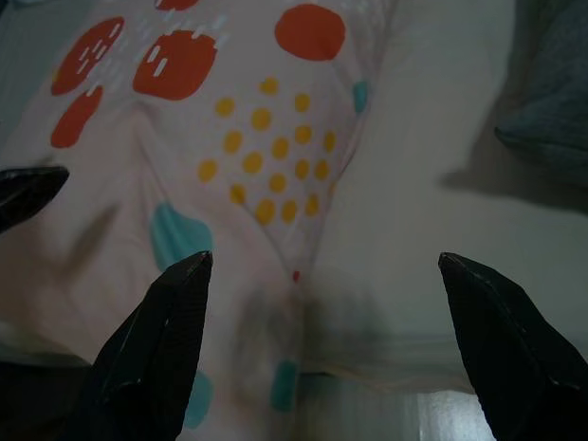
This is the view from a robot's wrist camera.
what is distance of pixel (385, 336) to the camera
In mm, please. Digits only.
309

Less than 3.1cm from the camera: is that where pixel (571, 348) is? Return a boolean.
false

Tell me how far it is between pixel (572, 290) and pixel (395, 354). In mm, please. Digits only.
140

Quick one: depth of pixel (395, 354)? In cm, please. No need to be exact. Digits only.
31

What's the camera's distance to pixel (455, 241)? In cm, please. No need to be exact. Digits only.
32

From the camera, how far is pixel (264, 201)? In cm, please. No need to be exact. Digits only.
27

